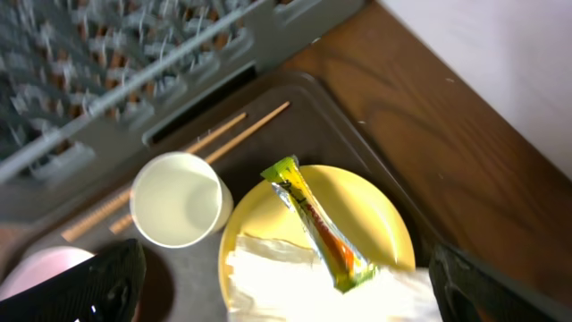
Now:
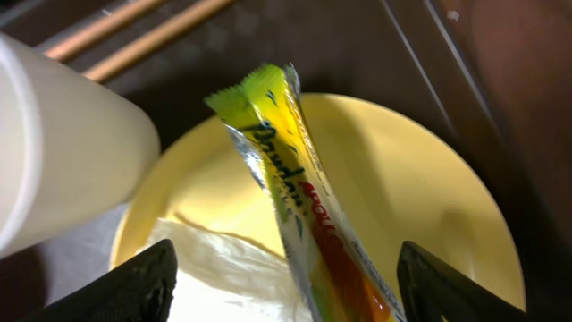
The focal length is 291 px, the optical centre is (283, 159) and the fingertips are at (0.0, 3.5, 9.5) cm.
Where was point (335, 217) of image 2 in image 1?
[322, 214]
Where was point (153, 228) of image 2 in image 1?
[236, 240]
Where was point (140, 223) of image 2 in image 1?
[230, 238]
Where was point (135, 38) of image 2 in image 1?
[214, 150]
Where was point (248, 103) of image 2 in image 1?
[277, 173]
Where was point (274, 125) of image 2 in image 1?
[290, 181]
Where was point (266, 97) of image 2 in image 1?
[285, 170]
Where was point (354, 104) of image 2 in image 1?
[324, 167]
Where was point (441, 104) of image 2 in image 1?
[364, 163]
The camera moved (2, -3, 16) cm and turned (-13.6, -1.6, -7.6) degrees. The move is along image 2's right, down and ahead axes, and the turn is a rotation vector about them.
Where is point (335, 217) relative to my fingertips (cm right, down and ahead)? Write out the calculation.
In image 1: (322, 214)
Lens distortion: small
Corrected for the turn = (322, 214) rotated by (13.6, 1.6, 7.6) degrees = (327, 150)
Disparity in y = 150 - 217 = -67 px
Pixels from centre = 150 - 159 = -9 px
Depth = (focal length * move down - pixels from centre * move ahead) / disparity = (291 * (-3) - (-9) * 16) / (-67) = (-873 - (-144)) / (-67) = -729 / (-67) = 10.9 cm
Right of the camera = (x - centre x) * depth / focal length = (335 - 283) * 10.9 / 291 = 1.9 cm
Down from the camera = (y - centre y) * depth / focal length = (217 - 159) * 10.9 / 291 = 2.2 cm
Offset = (right, down, depth) - fingertips = (1.9, 2.2, 10.9) - (0.0, 3.5, 9.5) = (1.9, -1.3, 1.4) cm
Between the fingers? no
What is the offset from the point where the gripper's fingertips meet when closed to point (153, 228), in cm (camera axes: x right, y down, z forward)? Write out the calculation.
In image 1: (236, 240)
Lens distortion: small
Corrected for the turn = (236, 240) rotated by (13.6, 1.6, 7.6) degrees = (240, 163)
Disparity in x = 240 - 153 = 87 px
Pixels from centre = 240 - 283 = -43 px
Depth = (focal length * move right - pixels from centre * move ahead) / disparity = (291 * 2 - (-43) * 16) / 87 = (582 - (-688)) / 87 = 1270 / 87 = 14.6 cm
Right of the camera = (x - centre x) * depth / focal length = (153 - 283) * 14.6 / 291 = -6.5 cm
Down from the camera = (y - centre y) * depth / focal length = (228 - 159) * 14.6 / 291 = 3.5 cm
Offset = (right, down, depth) - fingertips = (-6.5, 3.5, 14.6) - (0.0, 3.5, 9.5) = (-6.5, 0.0, 5.1) cm
Between the fingers? no
